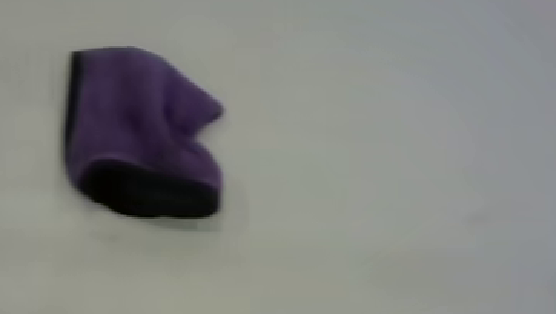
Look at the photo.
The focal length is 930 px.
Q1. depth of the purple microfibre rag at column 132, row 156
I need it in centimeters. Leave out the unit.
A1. 56.2

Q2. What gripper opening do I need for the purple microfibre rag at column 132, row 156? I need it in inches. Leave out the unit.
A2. 3.3

